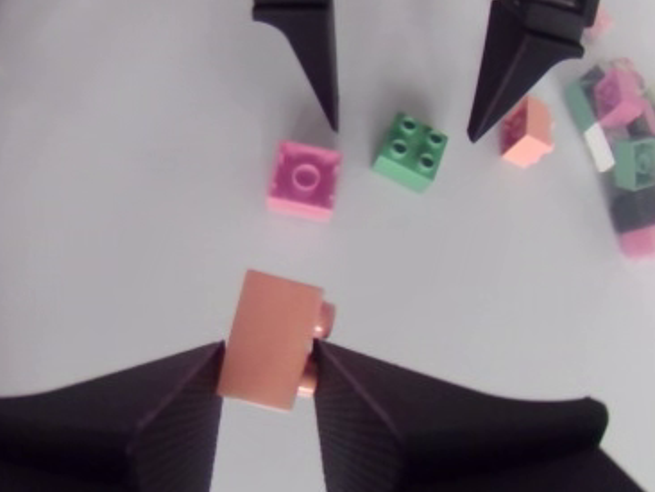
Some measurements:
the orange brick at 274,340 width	0.8 in
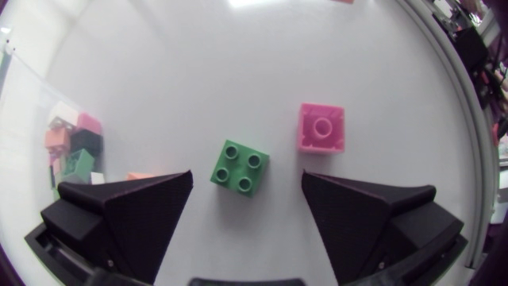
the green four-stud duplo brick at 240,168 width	1.2 in
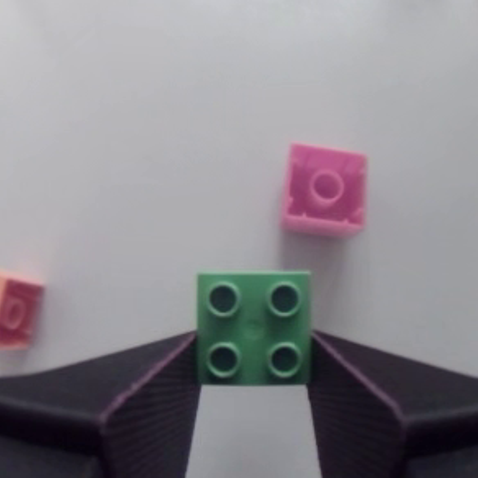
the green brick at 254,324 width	1.2 in
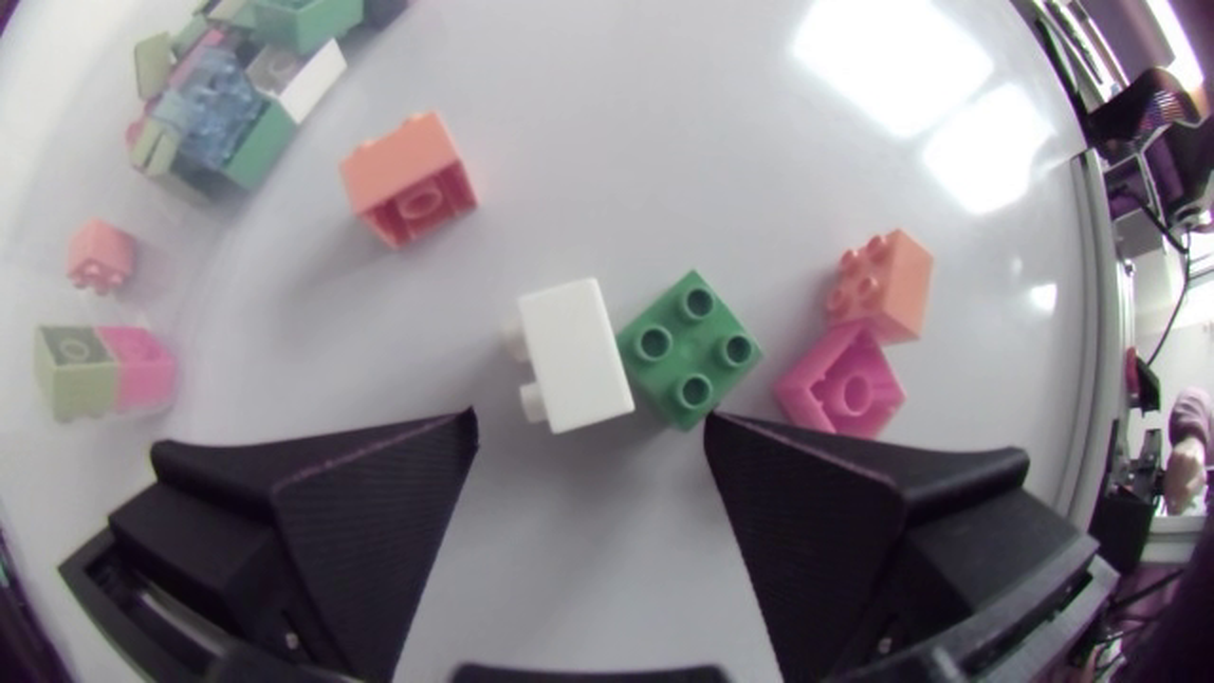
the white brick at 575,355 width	0.8 in
